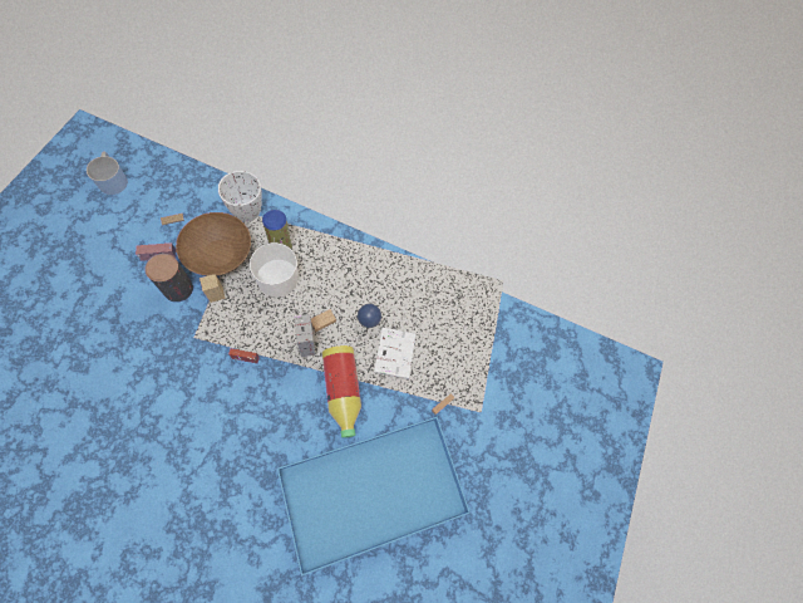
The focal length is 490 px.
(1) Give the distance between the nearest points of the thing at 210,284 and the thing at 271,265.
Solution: about 3.0 inches
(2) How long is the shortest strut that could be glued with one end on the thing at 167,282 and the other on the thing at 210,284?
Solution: about 1.3 inches
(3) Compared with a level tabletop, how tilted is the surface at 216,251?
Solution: about 0°
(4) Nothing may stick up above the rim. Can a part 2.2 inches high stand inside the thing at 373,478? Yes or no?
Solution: no
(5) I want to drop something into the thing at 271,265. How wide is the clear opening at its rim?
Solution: about 4.0 inches
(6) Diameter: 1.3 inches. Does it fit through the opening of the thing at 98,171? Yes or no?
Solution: yes
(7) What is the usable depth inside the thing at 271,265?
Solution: about 2.9 inches
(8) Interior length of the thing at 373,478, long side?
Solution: about 13.4 inches
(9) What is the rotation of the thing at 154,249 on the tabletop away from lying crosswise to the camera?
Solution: about 9°
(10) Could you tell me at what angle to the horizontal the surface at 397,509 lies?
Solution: about 0°
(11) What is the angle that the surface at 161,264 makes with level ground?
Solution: about 0°
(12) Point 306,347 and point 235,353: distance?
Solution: about 6.2 inches
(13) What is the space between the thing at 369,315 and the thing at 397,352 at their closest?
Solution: about 0.5 inches
